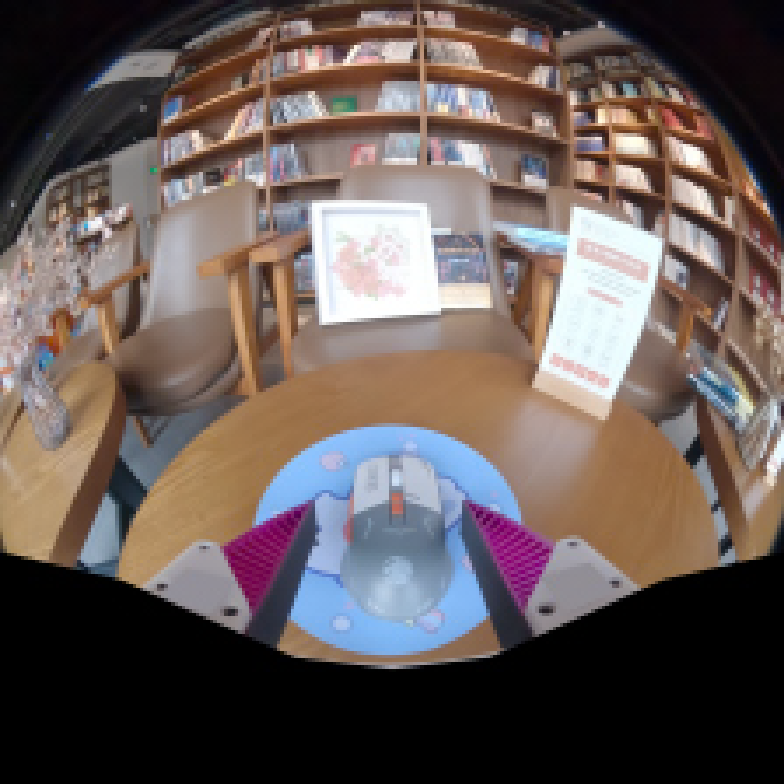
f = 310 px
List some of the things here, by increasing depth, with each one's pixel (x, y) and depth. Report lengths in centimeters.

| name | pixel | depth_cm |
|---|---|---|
| gray computer mouse | [397, 565] | 15.0 |
| white sign stand | [610, 271] | 22.9 |
| blue round mouse pad | [320, 474] | 24.7 |
| brown leather armchair | [183, 351] | 61.4 |
| white picture frame | [372, 260] | 66.7 |
| book | [460, 260] | 73.3 |
| brown leather armchair | [456, 197] | 73.8 |
| book | [533, 169] | 131.6 |
| book | [362, 152] | 141.5 |

